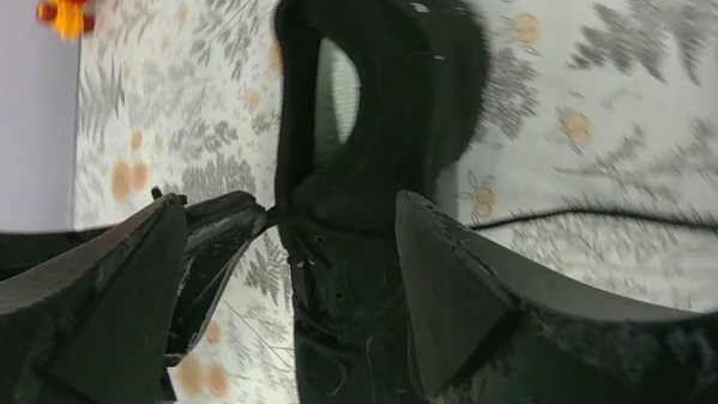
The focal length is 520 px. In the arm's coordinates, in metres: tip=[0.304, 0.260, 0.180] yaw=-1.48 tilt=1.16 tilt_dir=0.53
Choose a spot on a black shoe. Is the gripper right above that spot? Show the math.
Black shoe: pixel (554, 351)
Spot straight below the gripper: (523, 200)
Offset right in the picture ≈ 0.085 m
Offset up in the picture ≈ -0.016 m
Picture right, in the arm's axes = (cos(yaw), sin(yaw)) = (cos(-1.48), sin(-1.48)) = (0.091, -0.996)
Picture up, in the arm's axes = (-sin(yaw), cos(yaw)) = (0.996, 0.091)
Move = offset right · picture right + offset up · picture up = 0.085 · (0.091, -0.996) + (-0.016) · (0.996, 0.091) = (-0.008, -0.086) m
New position = tip + move = (0.304, 0.260) + (-0.008, -0.086) = (0.296, 0.174) m
Length of the move = √((-0.008)² + (-0.086)²) = 0.086 m
Lined up (within 0.02 m)? 0.086 ≥ 0.02, so no
